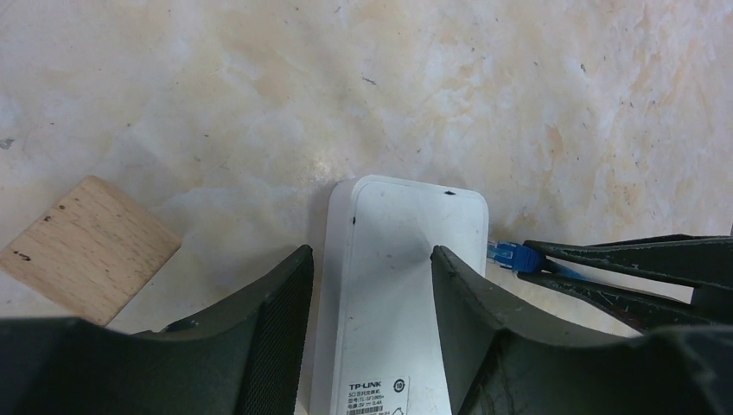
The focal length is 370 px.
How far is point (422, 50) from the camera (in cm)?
18.2
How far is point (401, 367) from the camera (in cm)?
14.8
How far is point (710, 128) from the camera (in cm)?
31.3
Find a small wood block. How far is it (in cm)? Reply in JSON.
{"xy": [95, 246], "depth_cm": 9.7}
